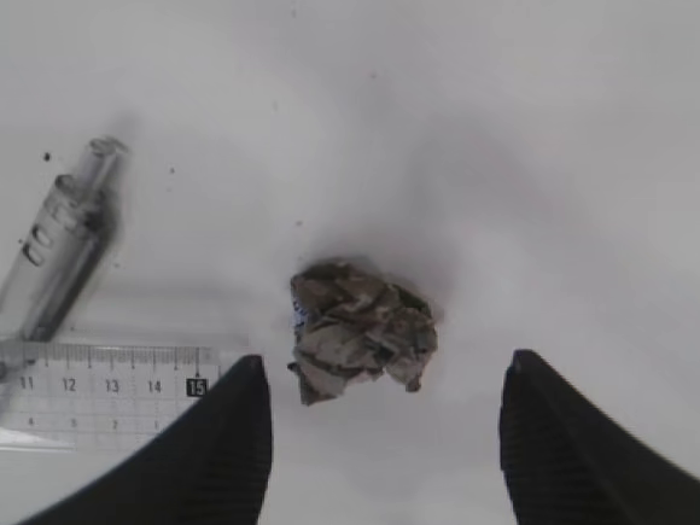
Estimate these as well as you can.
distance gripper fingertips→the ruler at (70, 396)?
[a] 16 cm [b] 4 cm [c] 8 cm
c
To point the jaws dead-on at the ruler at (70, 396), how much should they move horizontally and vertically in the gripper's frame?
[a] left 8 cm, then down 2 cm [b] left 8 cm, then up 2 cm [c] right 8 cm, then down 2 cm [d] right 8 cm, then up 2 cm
a
